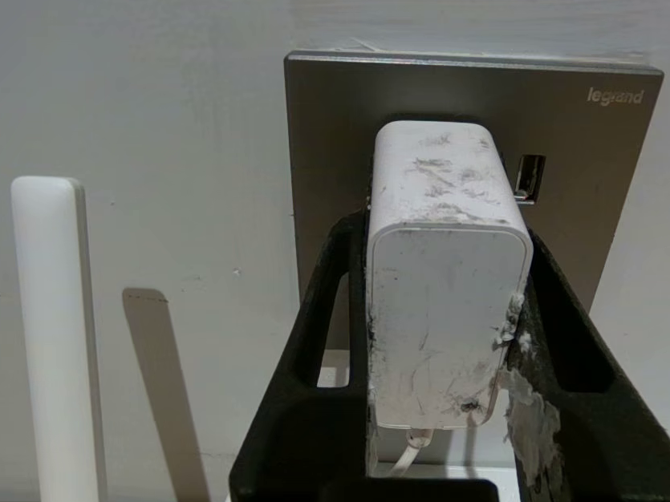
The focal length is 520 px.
Looking through the camera, the spot at pixel column 316, row 198 is about 14 centimeters away.
Looking through the camera, the spot at pixel column 47, row 55 is about 14 centimeters away.
The depth of the spot at pixel column 655, row 324 is 16 centimeters.
